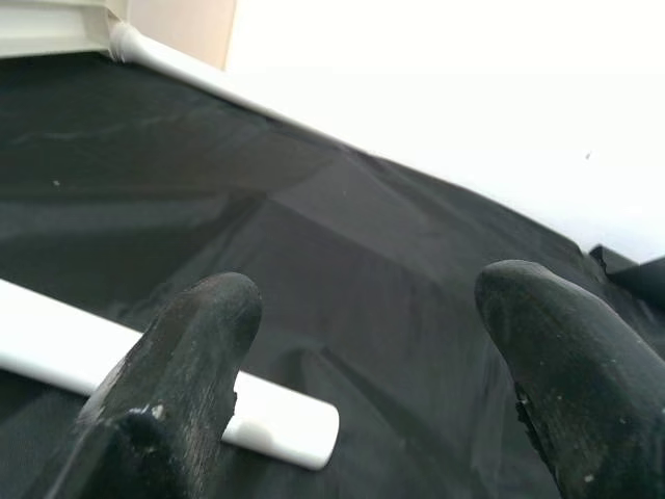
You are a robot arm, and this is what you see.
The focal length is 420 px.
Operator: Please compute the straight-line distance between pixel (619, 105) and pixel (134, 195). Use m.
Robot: 0.542 meters
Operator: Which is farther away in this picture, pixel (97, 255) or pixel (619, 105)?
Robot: pixel (619, 105)
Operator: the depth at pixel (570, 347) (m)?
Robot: 0.066 meters
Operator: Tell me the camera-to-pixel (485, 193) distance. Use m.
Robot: 0.568 meters
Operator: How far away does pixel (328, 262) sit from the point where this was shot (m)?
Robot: 0.303 meters
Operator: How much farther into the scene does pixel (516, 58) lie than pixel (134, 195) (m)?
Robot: 0.216 meters
